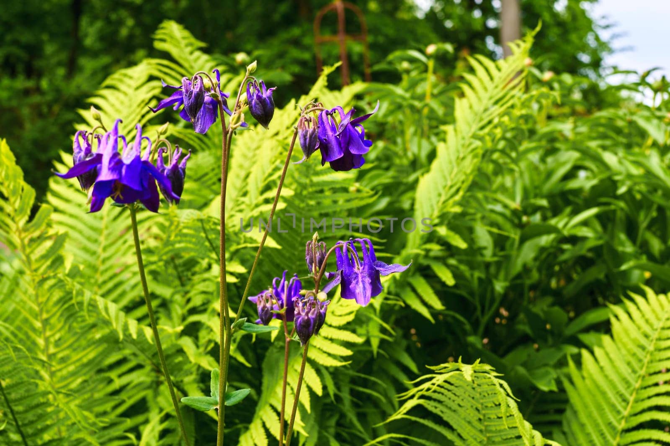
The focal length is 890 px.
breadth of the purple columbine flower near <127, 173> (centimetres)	7
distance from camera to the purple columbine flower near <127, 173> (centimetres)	64
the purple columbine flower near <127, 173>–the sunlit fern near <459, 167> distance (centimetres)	65
